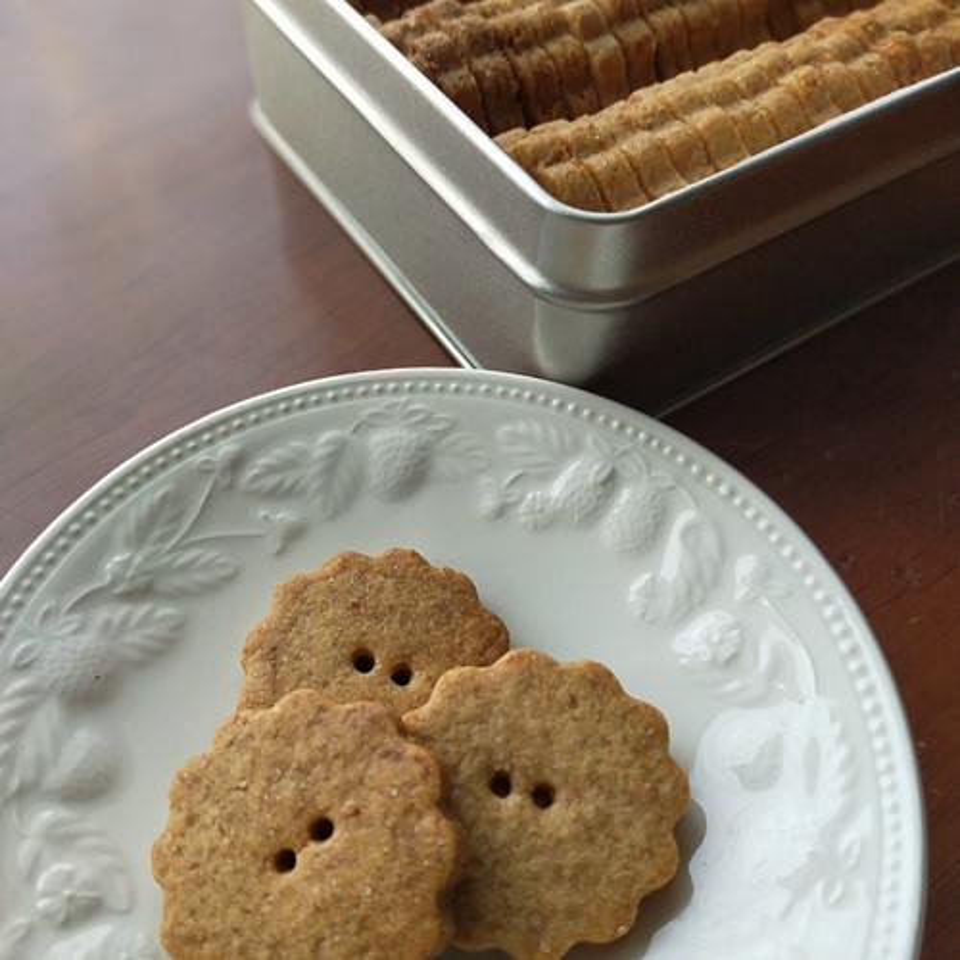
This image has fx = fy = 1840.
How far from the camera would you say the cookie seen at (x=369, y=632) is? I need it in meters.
0.376 m.
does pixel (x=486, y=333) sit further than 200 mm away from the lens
Yes.
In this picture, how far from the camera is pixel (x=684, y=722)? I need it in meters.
0.377 m.
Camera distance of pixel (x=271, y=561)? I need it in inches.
15.8 in.
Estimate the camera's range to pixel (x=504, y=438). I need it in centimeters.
41.1 cm.
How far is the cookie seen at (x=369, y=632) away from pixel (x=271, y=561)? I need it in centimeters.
3.6 cm.
